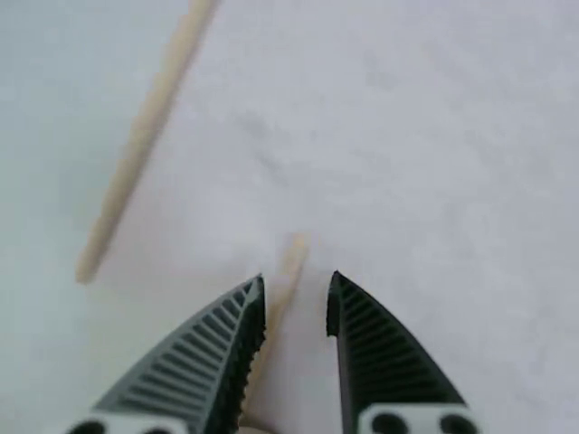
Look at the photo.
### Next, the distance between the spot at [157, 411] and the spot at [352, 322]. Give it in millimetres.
52

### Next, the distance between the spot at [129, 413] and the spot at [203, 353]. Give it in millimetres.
21

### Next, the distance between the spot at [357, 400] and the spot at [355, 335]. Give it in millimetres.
20

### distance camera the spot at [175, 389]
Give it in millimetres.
88

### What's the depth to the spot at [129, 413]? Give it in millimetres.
82

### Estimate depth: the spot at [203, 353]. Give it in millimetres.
98

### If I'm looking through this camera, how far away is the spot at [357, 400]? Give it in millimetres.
85

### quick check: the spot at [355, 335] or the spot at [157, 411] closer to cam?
spot at [157, 411]

